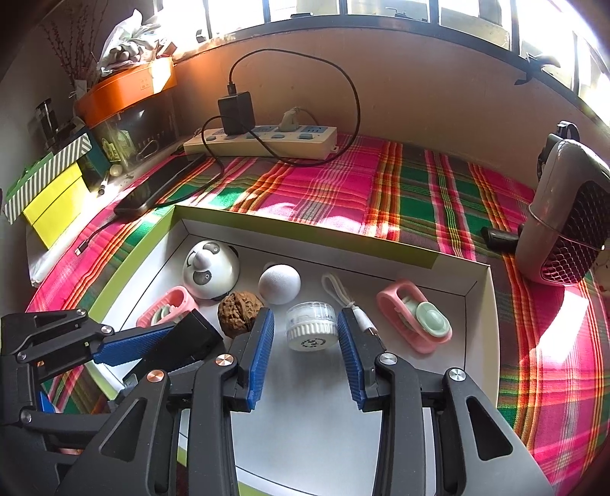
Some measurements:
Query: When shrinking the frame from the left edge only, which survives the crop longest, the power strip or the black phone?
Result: the power strip
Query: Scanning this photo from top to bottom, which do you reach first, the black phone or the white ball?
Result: the black phone
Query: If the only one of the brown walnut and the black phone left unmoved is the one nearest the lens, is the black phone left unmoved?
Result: no
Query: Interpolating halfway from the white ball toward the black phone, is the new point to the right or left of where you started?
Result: left
